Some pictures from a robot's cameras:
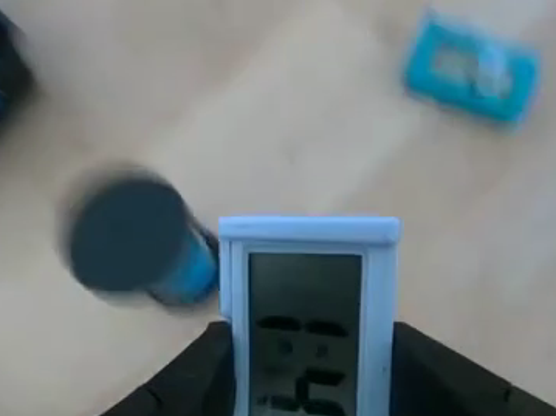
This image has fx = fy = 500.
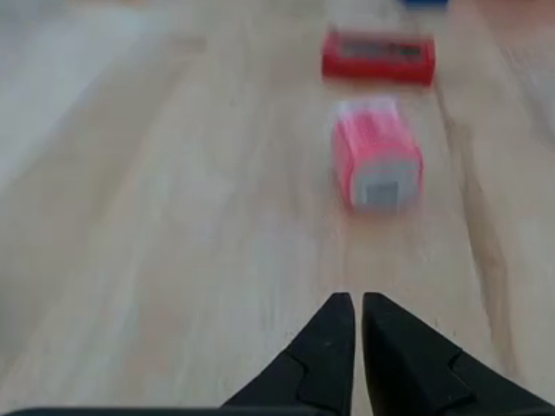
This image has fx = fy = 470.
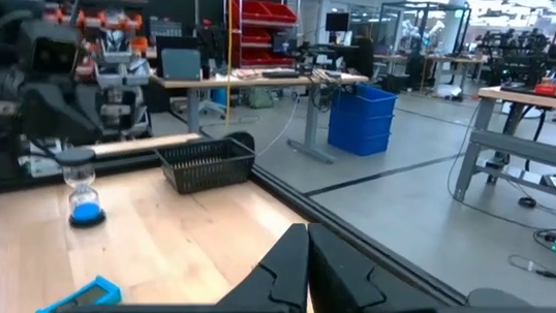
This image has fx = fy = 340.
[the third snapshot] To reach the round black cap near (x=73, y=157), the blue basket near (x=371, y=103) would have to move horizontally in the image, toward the left.
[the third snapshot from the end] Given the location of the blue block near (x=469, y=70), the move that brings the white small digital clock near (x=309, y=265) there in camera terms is 4 inches right, 4 inches up and 6 inches forward.
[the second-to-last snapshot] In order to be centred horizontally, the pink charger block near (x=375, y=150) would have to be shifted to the left.
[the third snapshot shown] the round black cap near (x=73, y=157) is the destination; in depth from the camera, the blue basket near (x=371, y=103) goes closer
